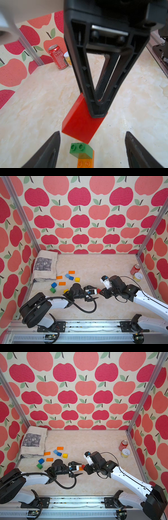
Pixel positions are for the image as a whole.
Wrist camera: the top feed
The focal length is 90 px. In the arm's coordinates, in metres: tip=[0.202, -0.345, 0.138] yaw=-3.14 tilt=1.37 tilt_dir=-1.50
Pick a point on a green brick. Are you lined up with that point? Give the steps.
Green brick: pixel (81, 150)
Where the gripper would land if lowered vertically: (116, 166)
Offset right in the image ~ -0.046 m
Offset up in the image ~ 0.013 m
Image right, in the arm's axes = (cos(yaw), sin(yaw)) = (cos(-3.14), sin(-3.14)) = (-1.000, -0.002)
Image up, in the arm's axes = (-sin(yaw), cos(yaw)) = (0.002, -1.000)
Move = offset right * image right + offset up * image up = -0.046 * (-1.000, -0.002) + 0.013 * (0.002, -1.000) = (0.046, -0.013) m
Target = tip + move = (0.202, -0.345) + (0.046, -0.013) = (0.248, -0.358) m
Distance to move = sqrt(0.046**2 + (-0.013)**2) = 0.048 m
Lined up (within 0.02 m)? 0.048 >= 0.02, so no
